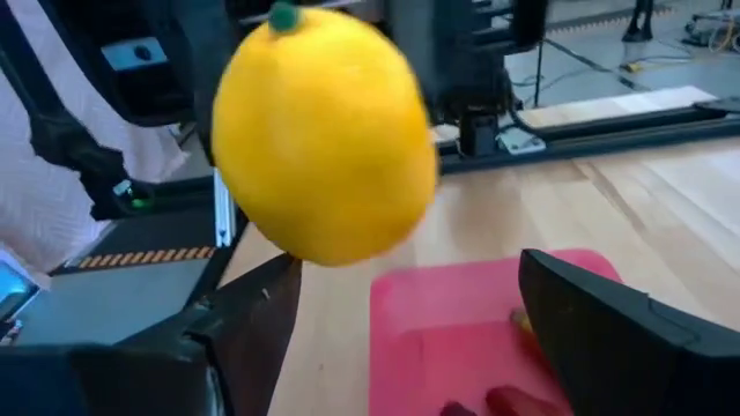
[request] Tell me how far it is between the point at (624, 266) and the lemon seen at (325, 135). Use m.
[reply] About 0.394 meters.
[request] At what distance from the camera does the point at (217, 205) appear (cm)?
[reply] It's roughly 51.9 centimeters from the lens.
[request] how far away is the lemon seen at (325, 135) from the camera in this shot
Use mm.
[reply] The camera is 77 millimeters from the lemon seen at (325, 135).
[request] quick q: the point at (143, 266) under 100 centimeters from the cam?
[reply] no
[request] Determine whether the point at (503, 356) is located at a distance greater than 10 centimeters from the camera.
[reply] yes
